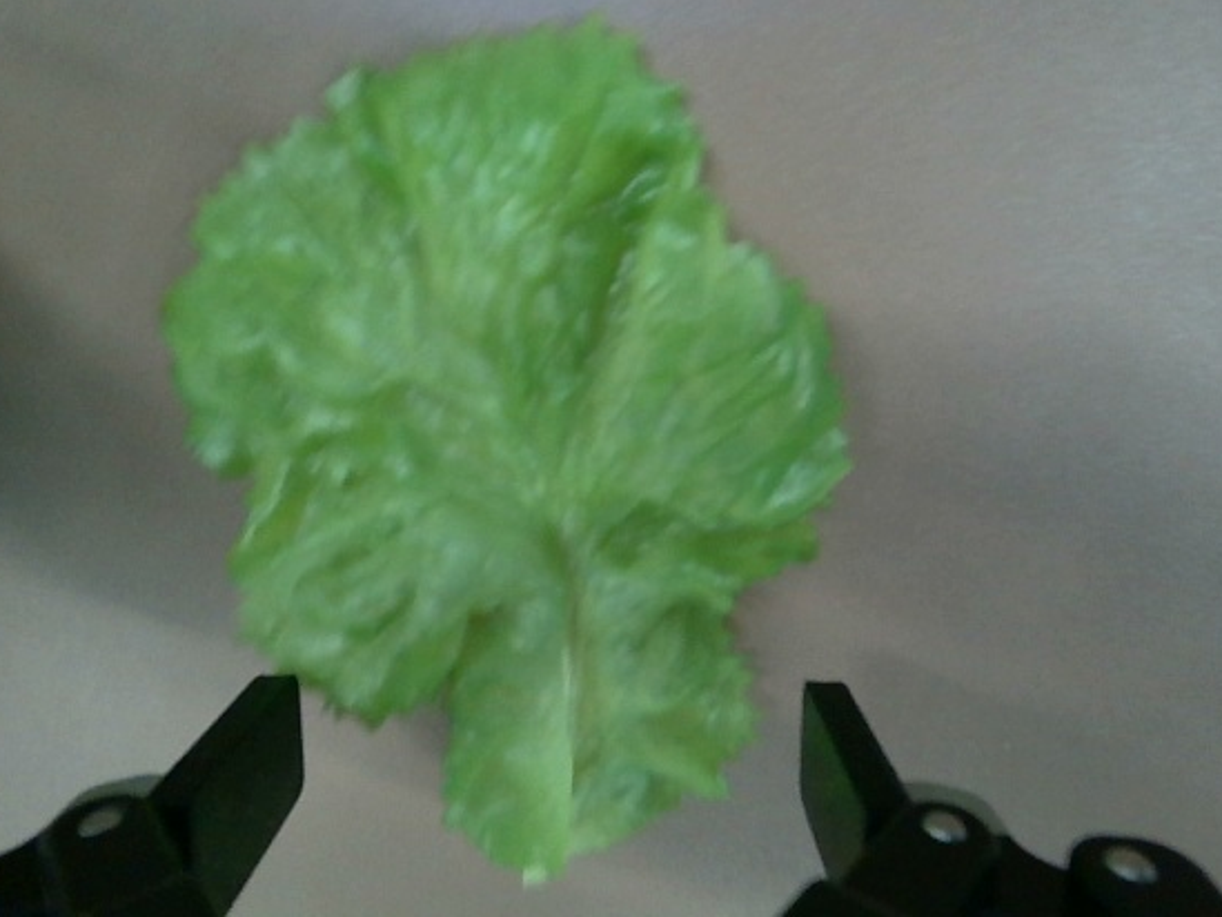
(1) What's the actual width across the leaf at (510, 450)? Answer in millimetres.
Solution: That'd be about 110 millimetres.
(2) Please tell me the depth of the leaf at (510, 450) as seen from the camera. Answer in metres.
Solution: Approximately 0.152 metres.
